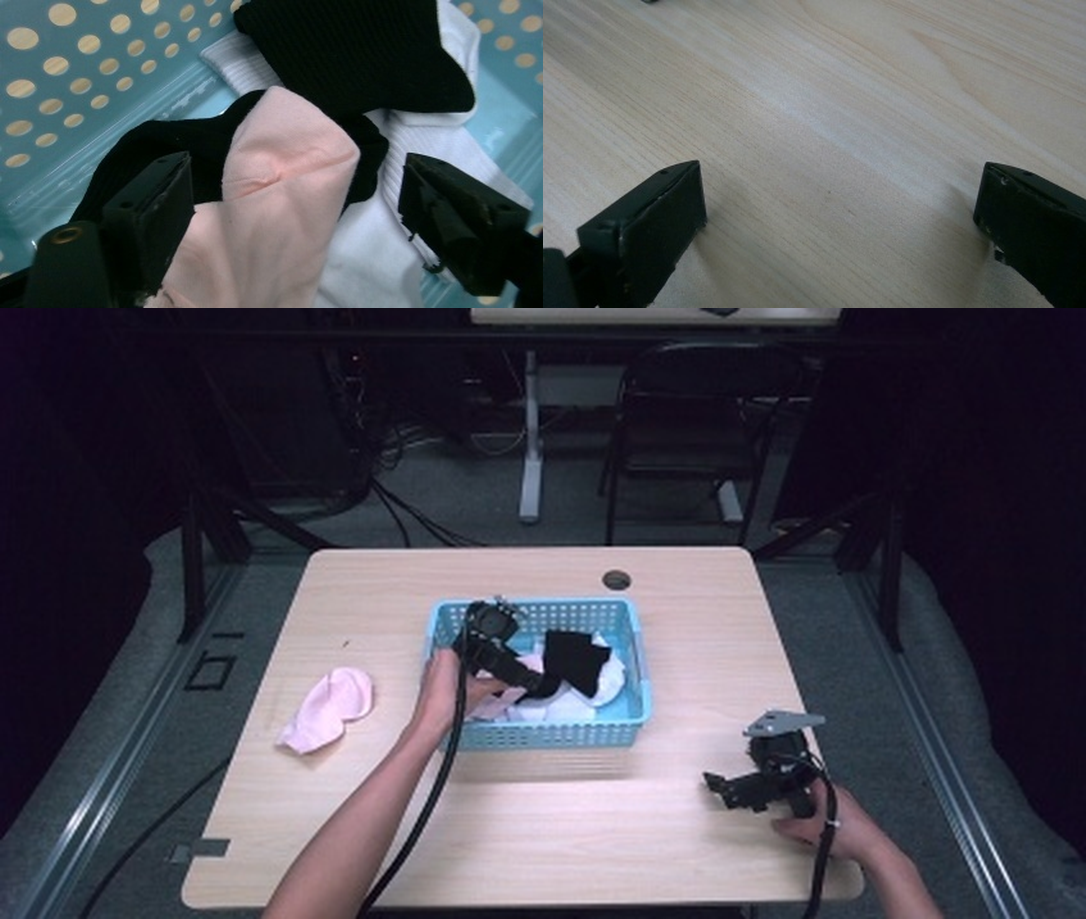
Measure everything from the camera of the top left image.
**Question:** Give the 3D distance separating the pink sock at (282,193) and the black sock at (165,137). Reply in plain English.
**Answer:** Looks like 6.1 centimetres.

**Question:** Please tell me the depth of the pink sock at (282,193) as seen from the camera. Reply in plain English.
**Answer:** The camera is 12.2 centimetres from the pink sock at (282,193).

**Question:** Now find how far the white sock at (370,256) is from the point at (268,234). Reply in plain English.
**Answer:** ~6.0 centimetres

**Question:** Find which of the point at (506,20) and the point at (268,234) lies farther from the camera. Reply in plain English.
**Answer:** The point at (506,20) lies farther out.

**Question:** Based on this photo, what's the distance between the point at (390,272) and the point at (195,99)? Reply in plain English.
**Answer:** I'd say 14.2 centimetres.

